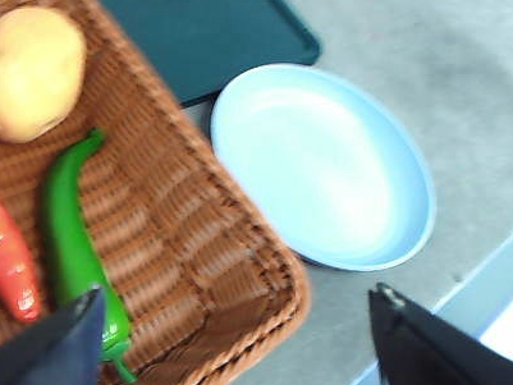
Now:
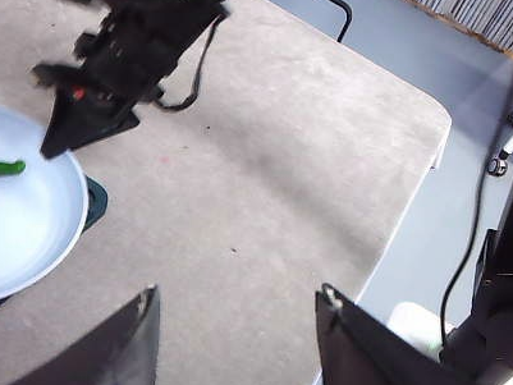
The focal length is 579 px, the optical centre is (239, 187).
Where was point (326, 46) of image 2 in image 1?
out of view
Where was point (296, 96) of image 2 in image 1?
[504, 27]
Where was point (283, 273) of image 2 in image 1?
[466, 168]
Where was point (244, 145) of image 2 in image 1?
[449, 50]
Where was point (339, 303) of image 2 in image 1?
on the gripper
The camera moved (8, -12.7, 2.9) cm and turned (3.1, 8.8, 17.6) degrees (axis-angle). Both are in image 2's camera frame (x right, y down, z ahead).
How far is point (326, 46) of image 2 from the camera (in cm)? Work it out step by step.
In image 1: out of view, so can't triangulate
Estimated depth ≈ 96.6 cm
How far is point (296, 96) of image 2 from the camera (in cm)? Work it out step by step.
In image 1: (504, 27)
Lens distortion: small
Without the rotation = (504, 27) rotated by (-3.1, -8.8, -17.6) degrees = (350, 12)
Parallax in y = 12 − 96 = -84 px
Pixels from centre = 12 − 187 = -175 px
Depth = (focal length × move down − pixels from centre × move ahead) ÷ parallax = (579 × (-12.7) − (-175) × 2.9) ÷ (-84) = (-7353.3 − (-507.5)) ÷ (-84) = -6845.8 ÷ (-84) = 81.5 cm
